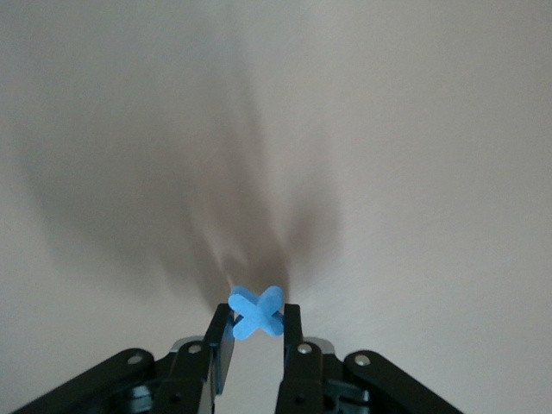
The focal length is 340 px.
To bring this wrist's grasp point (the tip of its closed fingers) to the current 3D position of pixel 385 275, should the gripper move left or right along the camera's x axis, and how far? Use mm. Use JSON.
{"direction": "right", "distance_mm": 63}

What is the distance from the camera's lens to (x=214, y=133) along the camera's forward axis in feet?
0.48

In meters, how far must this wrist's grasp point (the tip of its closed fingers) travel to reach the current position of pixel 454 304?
0.10

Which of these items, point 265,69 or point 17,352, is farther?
point 17,352

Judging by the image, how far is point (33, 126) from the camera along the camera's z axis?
0.14 m

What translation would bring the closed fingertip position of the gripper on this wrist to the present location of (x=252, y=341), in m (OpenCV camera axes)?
(-0.003, 0.005, 0.006)

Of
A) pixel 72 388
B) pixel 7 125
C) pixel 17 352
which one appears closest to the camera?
pixel 72 388

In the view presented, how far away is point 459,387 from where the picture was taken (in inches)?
7.35

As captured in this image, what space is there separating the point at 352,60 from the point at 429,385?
0.575 ft

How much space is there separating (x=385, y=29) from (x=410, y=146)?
0.05 m

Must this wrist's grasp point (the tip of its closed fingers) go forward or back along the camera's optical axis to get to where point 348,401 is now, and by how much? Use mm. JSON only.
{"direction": "back", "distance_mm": 58}

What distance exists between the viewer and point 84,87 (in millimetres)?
137

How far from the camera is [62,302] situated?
15.8 cm

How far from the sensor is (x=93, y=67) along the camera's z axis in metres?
0.14

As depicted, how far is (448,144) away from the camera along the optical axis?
15.4 centimetres

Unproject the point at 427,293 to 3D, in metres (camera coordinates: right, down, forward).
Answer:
(0.076, 0.043, 0.171)

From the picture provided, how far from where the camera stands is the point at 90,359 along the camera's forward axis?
0.17 metres

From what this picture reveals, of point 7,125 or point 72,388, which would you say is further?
point 7,125

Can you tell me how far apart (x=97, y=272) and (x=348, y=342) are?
5.11 inches

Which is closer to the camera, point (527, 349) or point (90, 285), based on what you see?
point (90, 285)

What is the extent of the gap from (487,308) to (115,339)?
0.632ft

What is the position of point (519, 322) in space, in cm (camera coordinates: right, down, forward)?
(13.0, 6.0, 17.9)

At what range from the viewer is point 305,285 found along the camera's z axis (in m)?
0.17

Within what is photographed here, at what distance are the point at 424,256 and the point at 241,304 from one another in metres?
0.09

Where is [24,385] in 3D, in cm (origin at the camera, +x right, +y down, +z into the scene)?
(-12.7, 8.8, 16.6)

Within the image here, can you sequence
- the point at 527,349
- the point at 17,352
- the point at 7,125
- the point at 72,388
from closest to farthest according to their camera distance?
the point at 72,388 < the point at 7,125 < the point at 17,352 < the point at 527,349
